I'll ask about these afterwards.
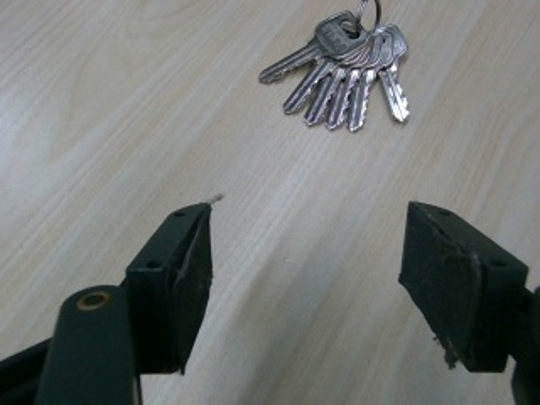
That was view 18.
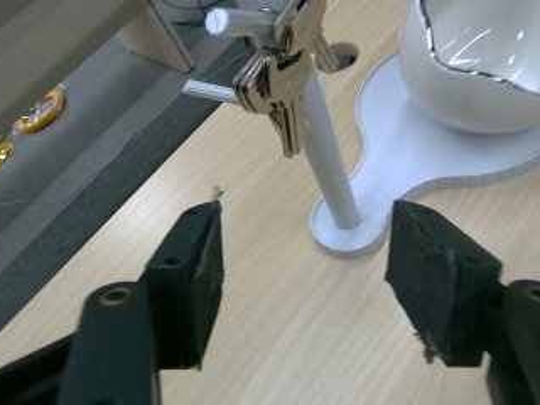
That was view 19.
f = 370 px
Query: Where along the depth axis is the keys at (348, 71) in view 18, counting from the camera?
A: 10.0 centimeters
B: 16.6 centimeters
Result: B
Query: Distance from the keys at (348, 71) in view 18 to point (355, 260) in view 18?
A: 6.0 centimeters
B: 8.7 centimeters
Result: B
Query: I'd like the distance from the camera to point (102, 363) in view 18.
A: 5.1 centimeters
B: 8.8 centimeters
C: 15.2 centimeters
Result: A
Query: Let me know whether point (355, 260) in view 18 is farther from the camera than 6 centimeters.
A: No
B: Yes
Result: B
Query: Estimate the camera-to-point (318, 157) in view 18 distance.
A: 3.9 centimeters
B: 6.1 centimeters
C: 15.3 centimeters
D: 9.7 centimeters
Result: C
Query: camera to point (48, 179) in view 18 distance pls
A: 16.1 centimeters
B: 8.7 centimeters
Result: A
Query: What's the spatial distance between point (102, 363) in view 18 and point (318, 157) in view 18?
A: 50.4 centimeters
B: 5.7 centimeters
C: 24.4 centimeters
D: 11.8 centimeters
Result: D
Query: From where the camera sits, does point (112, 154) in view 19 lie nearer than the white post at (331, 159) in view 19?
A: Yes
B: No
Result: B
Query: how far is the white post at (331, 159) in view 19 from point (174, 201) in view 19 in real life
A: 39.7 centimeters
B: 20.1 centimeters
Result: B
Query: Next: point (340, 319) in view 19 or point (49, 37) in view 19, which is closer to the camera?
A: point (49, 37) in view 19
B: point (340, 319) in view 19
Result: B
